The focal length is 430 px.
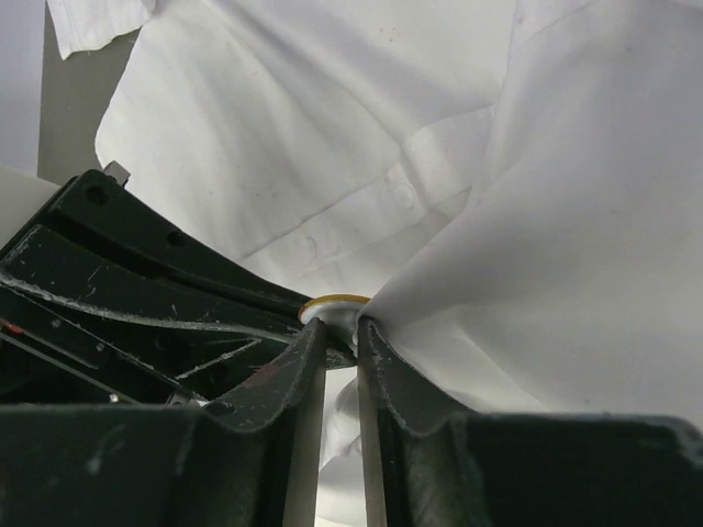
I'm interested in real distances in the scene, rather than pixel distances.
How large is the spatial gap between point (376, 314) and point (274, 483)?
0.319ft

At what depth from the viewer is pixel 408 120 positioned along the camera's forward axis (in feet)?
0.583

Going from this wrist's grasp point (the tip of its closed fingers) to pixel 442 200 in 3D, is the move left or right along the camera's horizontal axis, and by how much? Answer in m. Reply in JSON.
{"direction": "right", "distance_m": 0.041}

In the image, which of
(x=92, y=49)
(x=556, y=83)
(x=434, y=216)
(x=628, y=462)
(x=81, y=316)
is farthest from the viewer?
(x=92, y=49)

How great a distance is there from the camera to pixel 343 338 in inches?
6.06

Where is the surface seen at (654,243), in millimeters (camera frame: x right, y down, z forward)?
(94, -7, 133)

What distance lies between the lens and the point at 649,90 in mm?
115

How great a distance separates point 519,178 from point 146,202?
0.387 m

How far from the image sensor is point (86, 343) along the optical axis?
15.8cm

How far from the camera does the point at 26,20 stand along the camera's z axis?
53.6 centimetres

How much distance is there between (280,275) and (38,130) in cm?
68.3

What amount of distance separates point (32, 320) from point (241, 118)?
0.173 meters

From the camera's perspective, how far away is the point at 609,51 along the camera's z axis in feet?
0.391

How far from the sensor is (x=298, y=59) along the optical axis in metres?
0.220

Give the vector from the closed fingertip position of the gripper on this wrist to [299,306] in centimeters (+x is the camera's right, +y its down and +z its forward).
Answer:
(-1.5, -0.6, 0.7)

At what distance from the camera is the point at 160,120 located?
1.163ft

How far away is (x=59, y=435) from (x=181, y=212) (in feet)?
1.218

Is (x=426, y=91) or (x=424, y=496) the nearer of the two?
(x=424, y=496)

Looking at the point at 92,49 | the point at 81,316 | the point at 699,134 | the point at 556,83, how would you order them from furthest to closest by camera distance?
the point at 92,49 → the point at 81,316 → the point at 556,83 → the point at 699,134

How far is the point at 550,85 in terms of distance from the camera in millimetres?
133

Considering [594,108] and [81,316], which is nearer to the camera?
[594,108]

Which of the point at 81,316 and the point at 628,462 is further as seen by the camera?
the point at 81,316

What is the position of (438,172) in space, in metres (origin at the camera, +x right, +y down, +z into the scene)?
(0.035, -0.038, 0.171)

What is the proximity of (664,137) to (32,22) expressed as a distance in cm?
70.3

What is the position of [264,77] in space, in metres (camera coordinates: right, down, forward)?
(-0.050, -0.109, 0.245)

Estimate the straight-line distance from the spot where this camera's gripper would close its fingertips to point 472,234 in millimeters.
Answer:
58

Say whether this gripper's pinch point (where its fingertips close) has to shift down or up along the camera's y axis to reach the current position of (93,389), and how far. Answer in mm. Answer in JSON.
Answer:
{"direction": "down", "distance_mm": 34}
